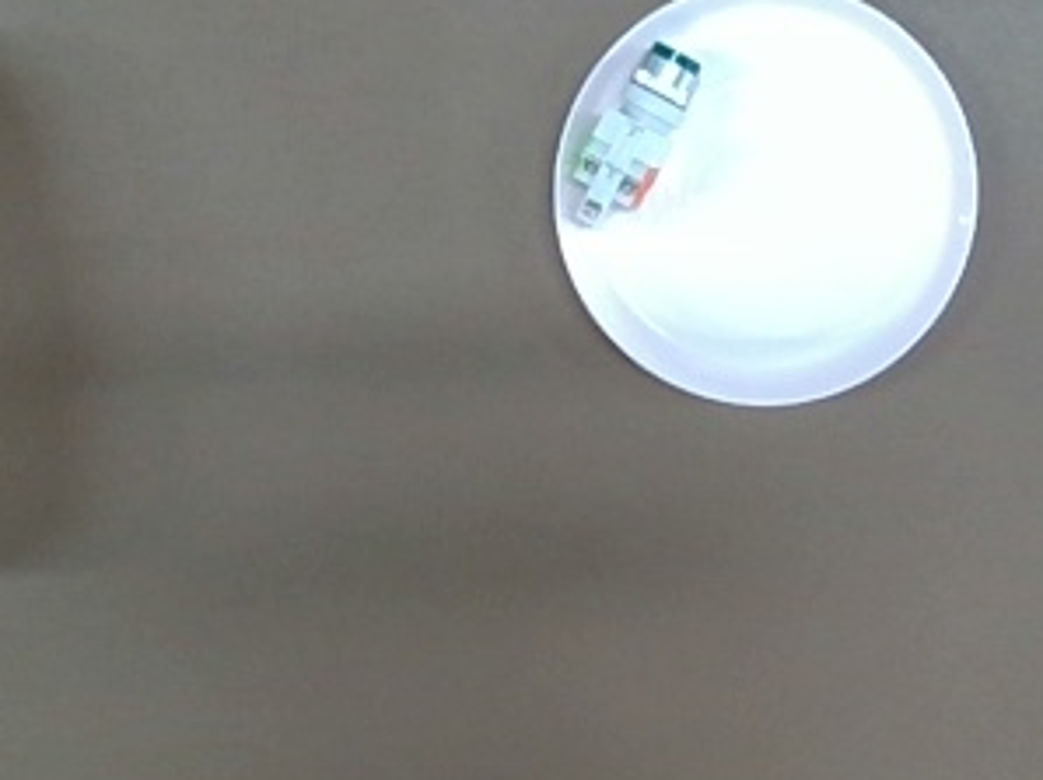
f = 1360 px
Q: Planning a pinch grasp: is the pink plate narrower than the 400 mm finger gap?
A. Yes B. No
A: A
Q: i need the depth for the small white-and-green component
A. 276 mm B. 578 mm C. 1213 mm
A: B
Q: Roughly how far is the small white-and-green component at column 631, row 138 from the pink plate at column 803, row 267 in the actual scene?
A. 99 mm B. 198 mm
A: A
